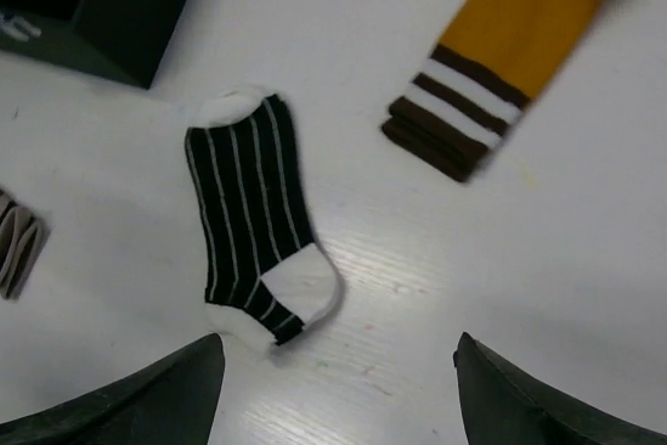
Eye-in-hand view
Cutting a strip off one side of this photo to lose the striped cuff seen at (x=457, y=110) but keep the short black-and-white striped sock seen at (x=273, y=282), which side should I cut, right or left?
right
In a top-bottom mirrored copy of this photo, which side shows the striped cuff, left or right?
right
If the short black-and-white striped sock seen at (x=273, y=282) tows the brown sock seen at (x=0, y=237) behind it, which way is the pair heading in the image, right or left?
right
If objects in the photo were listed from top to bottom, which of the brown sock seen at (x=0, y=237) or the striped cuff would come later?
the brown sock
